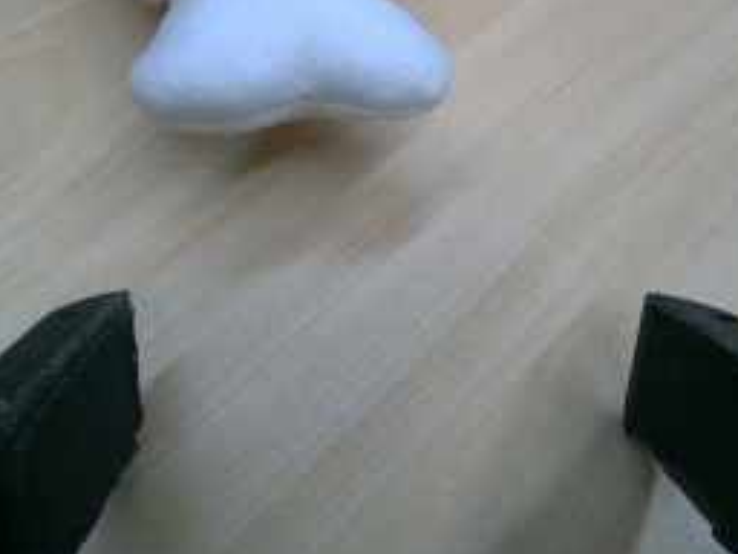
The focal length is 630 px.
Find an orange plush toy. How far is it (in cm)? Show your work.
Position in the image: (283, 44)
Endpoints: (157, 37), (430, 37)
Apparent size = 430 − 157 = 273 px
True size ≈ 4.6 cm
Depth = focal length × true size ÷ apparent size = 630 × 4.6 ÷ 273 = 10.6 cm
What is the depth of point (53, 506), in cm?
6.8
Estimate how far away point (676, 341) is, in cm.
8.1
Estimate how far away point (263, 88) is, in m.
0.099
